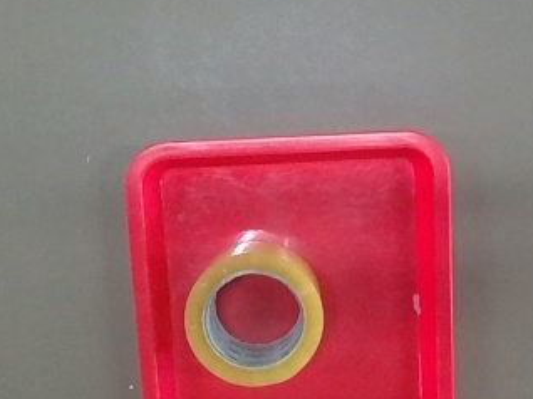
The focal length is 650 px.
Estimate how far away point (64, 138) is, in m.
0.55
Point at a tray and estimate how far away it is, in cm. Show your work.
Position in the image: (367, 290)
Edges: (137, 335), (452, 319)
Size in the image = √((452 - 137)² + (335 - 319)²) = 315 px
Physical size ≈ 27.0 cm
Distance from the camera = focal length · physical size / size in the image = 650 · 27.0 / 315 = 55.7 cm
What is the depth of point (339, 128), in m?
0.55
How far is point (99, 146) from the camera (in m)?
0.55
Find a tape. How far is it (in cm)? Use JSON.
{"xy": [200, 327], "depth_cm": 51.6}
